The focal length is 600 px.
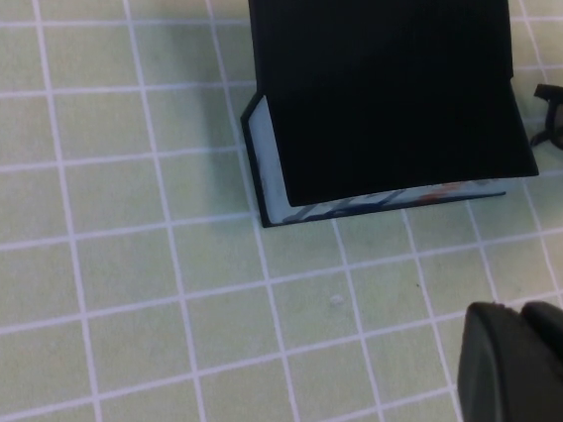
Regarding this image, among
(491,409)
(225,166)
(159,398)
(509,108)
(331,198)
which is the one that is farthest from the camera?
(509,108)

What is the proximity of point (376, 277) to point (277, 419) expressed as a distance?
0.098 m

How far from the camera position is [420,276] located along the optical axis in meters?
0.356

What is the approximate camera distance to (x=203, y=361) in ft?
0.993

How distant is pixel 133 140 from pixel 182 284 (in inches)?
3.24

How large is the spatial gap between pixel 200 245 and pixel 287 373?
0.082 m

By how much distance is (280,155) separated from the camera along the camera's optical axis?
0.309m

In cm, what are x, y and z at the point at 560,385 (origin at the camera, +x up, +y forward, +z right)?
(-2.3, 8.0, 3.7)

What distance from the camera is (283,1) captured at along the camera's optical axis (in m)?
0.321

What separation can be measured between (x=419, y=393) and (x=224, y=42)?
23.2cm

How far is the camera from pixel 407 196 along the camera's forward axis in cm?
34.8

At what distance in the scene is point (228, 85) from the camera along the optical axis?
35.2cm

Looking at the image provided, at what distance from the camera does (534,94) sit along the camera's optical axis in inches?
16.74

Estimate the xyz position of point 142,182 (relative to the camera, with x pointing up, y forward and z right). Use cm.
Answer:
(1.5, 31.9, -7.3)

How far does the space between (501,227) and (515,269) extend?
2.8 cm

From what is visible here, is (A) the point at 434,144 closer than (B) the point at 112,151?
No

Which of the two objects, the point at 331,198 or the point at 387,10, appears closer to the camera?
the point at 331,198

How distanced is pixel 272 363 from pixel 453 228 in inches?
5.69

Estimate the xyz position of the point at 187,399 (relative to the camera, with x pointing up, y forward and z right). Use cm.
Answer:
(-9.3, 29.5, -4.6)

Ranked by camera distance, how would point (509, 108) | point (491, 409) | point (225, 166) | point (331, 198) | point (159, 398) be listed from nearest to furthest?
point (491, 409) → point (159, 398) → point (331, 198) → point (225, 166) → point (509, 108)

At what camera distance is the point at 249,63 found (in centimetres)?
36.0

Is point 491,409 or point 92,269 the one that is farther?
point 92,269

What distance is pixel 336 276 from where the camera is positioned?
1.112ft
